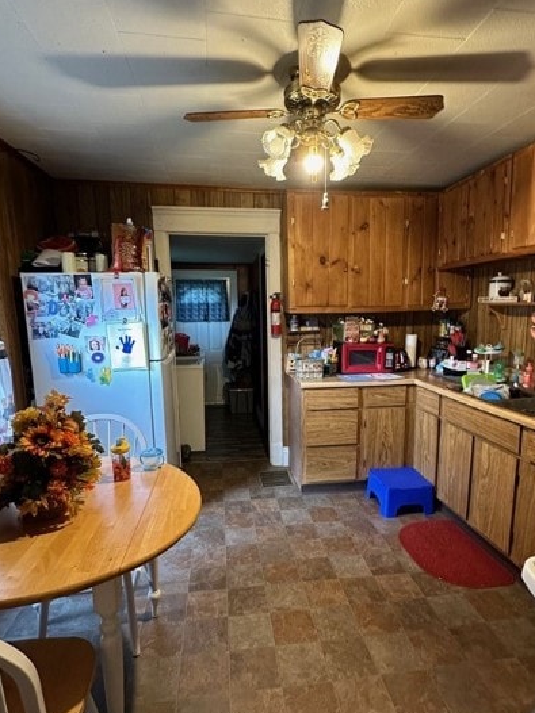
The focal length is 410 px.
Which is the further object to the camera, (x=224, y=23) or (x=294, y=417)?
(x=294, y=417)

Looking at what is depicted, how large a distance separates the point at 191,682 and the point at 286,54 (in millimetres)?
2465

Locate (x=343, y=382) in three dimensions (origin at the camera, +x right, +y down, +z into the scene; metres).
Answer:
(0.57, 0.20, 3.00)

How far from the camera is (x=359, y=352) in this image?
3.32 m

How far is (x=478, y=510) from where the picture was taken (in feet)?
7.66

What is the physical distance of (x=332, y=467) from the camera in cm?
303

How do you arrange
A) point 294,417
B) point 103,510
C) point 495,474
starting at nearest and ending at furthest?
point 103,510
point 495,474
point 294,417

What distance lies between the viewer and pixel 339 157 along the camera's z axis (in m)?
1.75

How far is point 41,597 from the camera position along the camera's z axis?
3.30 feet

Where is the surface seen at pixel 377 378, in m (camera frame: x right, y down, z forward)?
(0.86, 0.18, 3.14)

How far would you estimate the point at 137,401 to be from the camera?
267 cm

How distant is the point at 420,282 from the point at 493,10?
211 centimetres

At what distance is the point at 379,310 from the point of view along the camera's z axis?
11.0 ft

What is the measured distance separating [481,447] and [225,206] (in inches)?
101

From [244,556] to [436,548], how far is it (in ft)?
3.78

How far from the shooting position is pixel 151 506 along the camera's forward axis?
142 cm

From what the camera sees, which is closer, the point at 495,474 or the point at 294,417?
the point at 495,474

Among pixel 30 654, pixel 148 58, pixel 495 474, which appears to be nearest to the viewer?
pixel 30 654

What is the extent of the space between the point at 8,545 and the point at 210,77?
190cm

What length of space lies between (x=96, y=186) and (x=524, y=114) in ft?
9.33

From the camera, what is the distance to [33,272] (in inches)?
102

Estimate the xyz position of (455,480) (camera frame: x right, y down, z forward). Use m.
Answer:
(1.21, 0.81, 2.56)

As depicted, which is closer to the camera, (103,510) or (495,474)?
(103,510)
